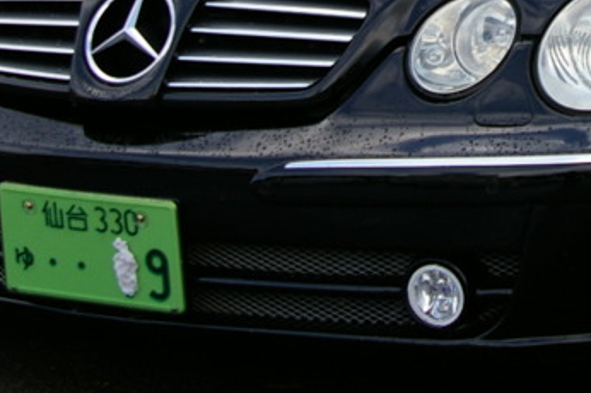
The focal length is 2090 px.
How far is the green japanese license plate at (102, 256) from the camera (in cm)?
303.7
